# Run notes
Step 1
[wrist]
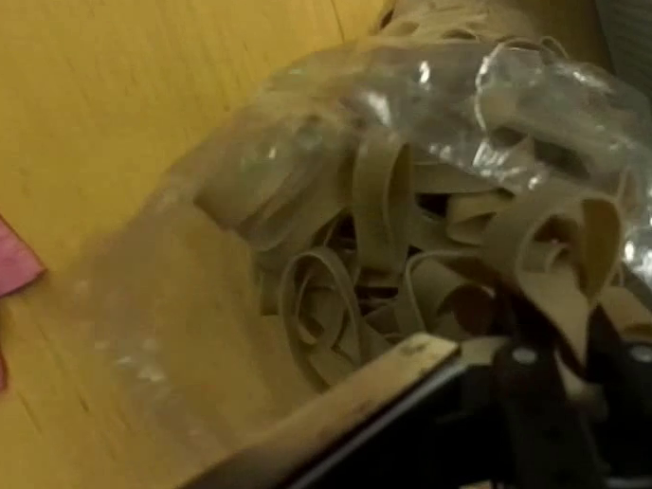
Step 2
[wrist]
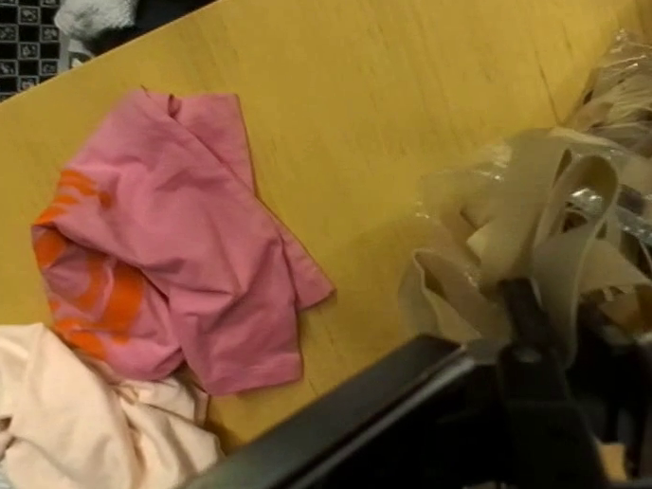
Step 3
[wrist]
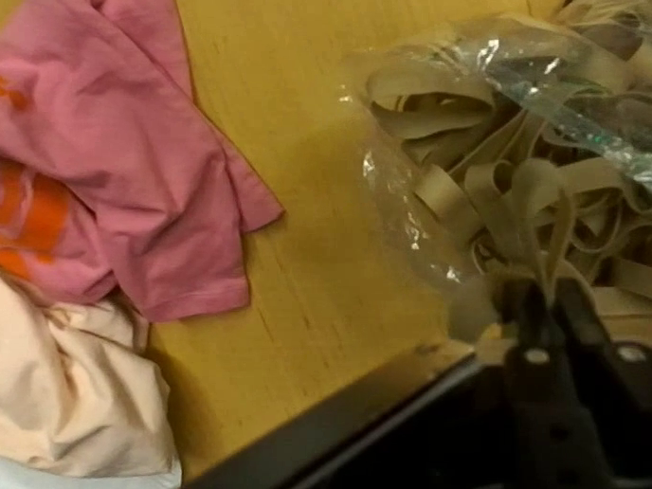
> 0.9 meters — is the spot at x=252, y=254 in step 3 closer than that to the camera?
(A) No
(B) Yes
B
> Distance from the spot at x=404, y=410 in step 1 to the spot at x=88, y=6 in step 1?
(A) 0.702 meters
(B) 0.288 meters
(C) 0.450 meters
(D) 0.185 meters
B
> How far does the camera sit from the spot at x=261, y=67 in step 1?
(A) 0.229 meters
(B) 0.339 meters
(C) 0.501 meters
B
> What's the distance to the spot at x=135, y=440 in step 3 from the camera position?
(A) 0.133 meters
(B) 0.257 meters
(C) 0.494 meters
C
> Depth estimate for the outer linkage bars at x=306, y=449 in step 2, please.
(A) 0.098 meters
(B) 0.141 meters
A
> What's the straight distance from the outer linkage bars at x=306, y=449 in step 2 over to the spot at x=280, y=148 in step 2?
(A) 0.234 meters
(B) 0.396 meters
B
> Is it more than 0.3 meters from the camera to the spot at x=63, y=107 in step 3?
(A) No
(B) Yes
B
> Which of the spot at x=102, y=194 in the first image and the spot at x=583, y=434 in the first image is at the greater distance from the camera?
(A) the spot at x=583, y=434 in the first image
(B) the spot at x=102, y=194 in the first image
B
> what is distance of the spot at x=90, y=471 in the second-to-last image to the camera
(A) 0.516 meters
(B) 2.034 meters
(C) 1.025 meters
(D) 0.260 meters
A
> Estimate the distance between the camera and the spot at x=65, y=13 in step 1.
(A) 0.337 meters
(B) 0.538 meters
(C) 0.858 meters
A
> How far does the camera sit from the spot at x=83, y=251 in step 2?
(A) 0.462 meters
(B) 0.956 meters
A
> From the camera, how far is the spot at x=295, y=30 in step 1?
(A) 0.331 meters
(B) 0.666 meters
A
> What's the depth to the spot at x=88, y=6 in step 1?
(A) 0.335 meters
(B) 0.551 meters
A
